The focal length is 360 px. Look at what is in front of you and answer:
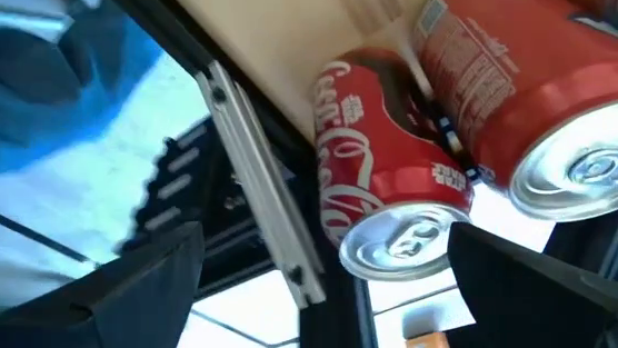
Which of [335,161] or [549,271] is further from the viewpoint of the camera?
[335,161]

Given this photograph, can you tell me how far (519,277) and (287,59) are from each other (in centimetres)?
18.5

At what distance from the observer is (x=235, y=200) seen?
0.324m

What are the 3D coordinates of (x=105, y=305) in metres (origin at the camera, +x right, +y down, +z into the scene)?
(-0.035, 0.022, 0.061)

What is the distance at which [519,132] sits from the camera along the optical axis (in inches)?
5.15

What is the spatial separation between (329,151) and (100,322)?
5.44 inches

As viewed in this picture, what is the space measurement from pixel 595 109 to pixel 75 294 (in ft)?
0.491

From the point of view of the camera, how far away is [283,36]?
219 mm

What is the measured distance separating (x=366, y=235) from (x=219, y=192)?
0.664ft

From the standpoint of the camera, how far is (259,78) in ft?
0.775

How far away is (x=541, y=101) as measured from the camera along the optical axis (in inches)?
4.92

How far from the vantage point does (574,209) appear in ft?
0.494

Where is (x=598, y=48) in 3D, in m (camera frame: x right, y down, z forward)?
(0.098, -0.043, 0.124)

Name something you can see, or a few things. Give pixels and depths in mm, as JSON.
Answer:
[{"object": "orange-red can", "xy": [511, 88], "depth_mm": 133}, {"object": "red Coca-Cola can", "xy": [372, 177], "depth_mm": 159}]

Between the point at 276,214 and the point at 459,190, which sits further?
the point at 276,214

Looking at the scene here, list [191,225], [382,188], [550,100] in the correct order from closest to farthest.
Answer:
[191,225]
[550,100]
[382,188]

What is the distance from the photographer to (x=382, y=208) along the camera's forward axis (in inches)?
5.97

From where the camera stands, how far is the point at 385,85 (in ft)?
0.634
